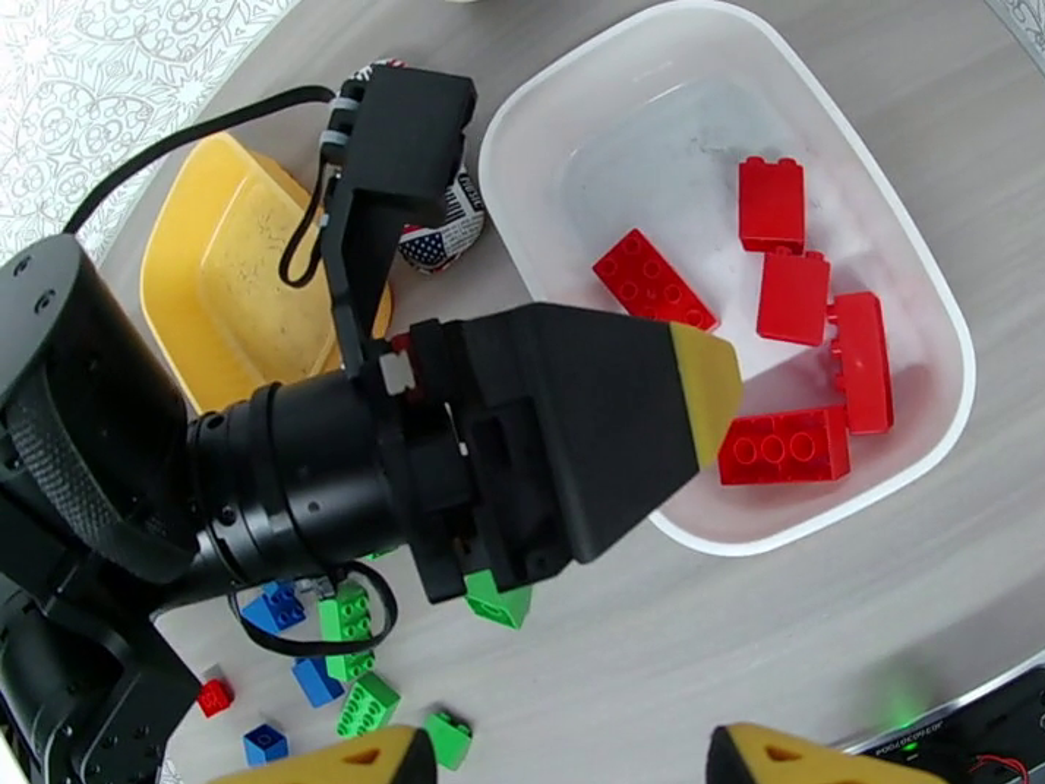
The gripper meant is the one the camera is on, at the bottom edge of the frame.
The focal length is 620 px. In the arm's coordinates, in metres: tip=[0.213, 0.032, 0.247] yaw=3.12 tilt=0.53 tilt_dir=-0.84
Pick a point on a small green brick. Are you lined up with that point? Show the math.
Small green brick: pixel (448, 733)
Spot straight below the gripper: (744, 522)
Error right in the picture: about -0.187 m
Error up in the picture: about -0.169 m
Picture right, in the arm's axes = (cos(yaw), sin(yaw)) = (cos(3.12), sin(3.12)) = (-1.000, 0.022)
Picture up, in the arm's axes = (-sin(yaw), cos(yaw)) = (-0.022, -1.000)
Move = error right * picture right + error up * picture up = -0.187 * (-1.000, 0.022) + (-0.169) * (-0.022, -1.000) = (0.191, 0.165) m
Target = tip + move = (0.213, 0.032) + (0.191, 0.165) = (0.404, 0.197) m
Length of the move = sqrt(0.191^2 + 0.165^2) = 0.252 m
Lined up (within 0.02 m)? 0.252 >= 0.02, so no
